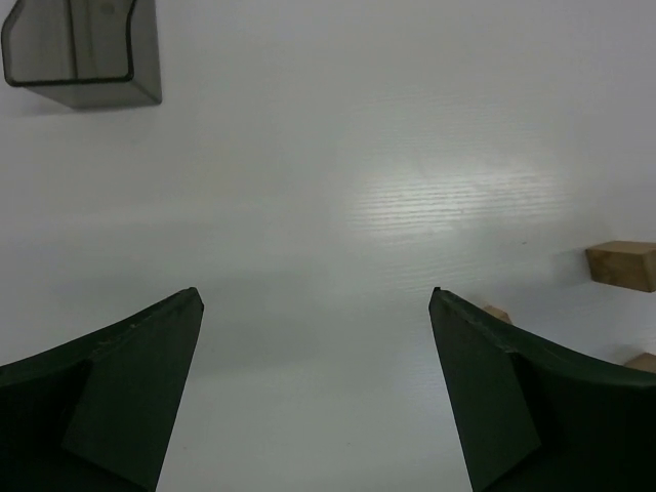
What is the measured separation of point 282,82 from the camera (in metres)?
0.323

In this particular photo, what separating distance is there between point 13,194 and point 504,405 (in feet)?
1.237

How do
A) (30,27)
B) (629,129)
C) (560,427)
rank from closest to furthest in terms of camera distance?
(560,427) < (30,27) < (629,129)

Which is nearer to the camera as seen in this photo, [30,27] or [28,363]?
[28,363]

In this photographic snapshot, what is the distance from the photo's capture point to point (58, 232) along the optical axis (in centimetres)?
31.9

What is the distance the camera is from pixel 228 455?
1.101 feet

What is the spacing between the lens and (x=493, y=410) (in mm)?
90

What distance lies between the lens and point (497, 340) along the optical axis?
91mm

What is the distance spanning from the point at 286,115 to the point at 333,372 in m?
0.216

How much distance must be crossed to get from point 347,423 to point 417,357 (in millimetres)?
82

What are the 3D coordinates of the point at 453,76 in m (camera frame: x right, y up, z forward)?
(0.101, 0.141, 0.330)

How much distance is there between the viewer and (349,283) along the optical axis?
1.096 ft

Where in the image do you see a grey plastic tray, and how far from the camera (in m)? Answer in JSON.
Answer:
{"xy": [82, 63], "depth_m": 0.294}

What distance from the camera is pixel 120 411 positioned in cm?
9.1

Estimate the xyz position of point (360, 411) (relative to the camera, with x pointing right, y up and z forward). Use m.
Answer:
(0.024, -0.140, 0.340)

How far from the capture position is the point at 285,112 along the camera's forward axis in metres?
0.324

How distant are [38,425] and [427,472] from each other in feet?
1.154

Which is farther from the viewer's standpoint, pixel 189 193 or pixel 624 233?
pixel 624 233
